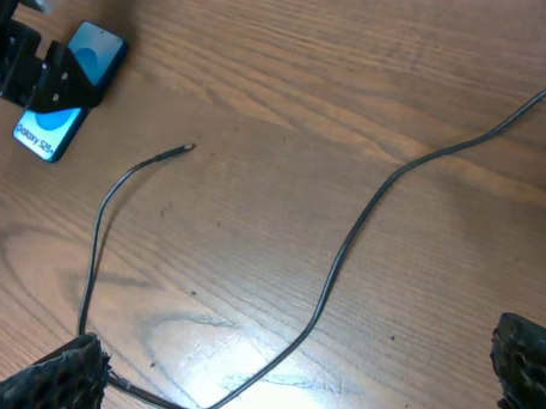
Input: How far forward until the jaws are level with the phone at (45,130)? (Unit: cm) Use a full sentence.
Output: In the pointing direction, the distance still to close between the jaws and the phone at (45,130) is 33.8 cm.
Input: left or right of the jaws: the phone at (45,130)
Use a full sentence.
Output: From the hand's current position, the phone at (45,130) is to the left.
